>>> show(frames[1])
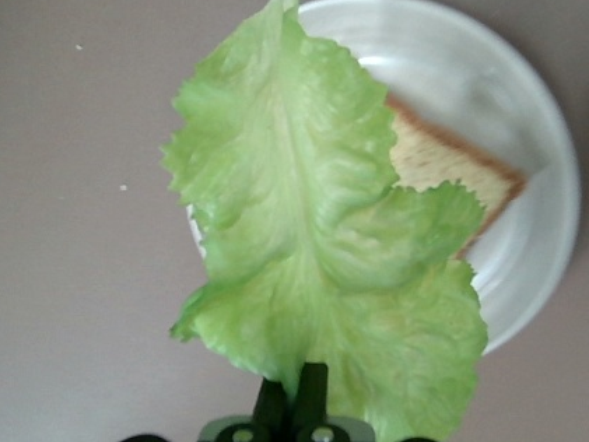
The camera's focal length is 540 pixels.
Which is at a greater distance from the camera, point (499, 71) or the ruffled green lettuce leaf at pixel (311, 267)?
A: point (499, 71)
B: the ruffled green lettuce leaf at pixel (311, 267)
A
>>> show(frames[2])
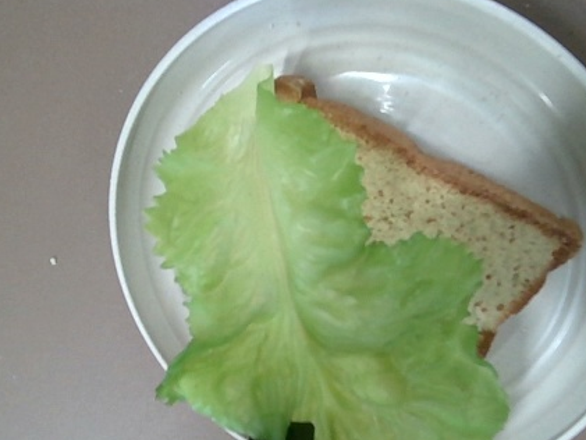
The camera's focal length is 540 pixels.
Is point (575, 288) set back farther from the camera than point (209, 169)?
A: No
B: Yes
B
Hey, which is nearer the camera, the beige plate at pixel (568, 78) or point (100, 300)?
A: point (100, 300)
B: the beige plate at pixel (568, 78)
B
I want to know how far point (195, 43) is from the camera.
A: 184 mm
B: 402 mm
A
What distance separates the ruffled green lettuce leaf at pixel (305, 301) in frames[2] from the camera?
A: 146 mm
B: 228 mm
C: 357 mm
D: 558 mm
A
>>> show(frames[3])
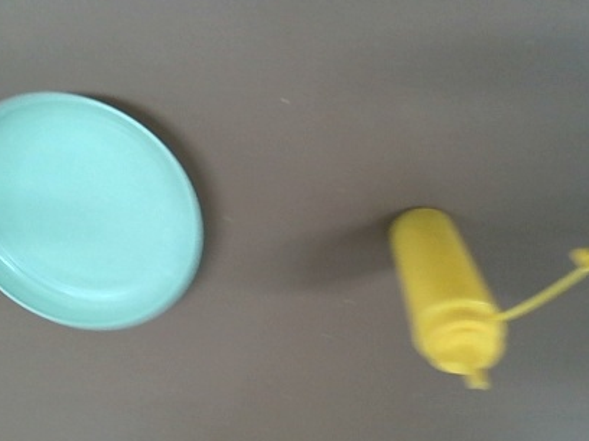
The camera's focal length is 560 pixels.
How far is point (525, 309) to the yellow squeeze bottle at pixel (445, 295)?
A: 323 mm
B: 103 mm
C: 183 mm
C
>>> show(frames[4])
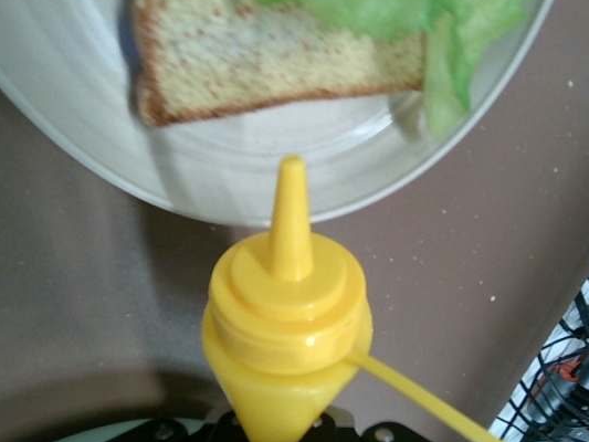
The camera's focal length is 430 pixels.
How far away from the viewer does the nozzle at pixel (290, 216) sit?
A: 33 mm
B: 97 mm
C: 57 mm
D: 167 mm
B
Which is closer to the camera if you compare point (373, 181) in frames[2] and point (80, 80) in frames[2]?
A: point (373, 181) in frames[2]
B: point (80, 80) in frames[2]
A
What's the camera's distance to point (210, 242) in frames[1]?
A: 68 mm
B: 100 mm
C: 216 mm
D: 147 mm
D
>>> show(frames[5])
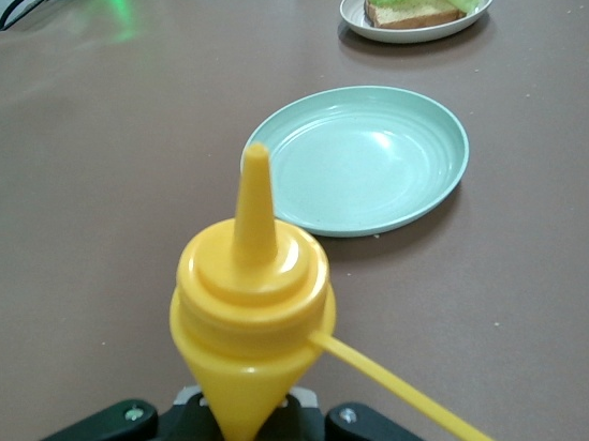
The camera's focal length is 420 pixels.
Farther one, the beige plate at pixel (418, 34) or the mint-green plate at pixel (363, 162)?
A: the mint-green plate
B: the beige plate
B
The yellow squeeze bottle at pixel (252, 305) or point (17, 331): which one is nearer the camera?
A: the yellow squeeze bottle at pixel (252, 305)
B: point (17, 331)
A
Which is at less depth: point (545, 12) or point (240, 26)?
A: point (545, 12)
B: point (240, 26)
A
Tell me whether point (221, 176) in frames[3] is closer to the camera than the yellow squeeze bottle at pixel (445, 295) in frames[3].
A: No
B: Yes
A
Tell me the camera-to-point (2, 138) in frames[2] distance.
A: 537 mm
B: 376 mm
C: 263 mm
C
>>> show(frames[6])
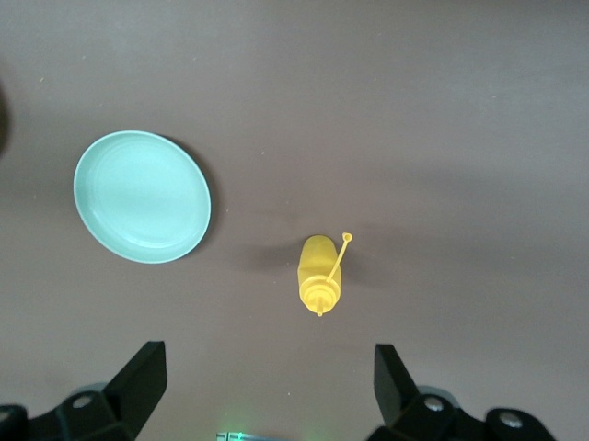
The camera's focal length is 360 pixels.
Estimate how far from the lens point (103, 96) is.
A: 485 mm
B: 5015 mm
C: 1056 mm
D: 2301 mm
A
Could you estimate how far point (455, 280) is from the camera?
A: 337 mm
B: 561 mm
B
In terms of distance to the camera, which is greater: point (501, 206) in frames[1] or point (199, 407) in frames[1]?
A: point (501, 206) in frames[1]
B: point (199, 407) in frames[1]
B
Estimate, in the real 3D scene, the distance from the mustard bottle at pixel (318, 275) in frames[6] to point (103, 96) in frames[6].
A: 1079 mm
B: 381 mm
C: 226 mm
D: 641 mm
B
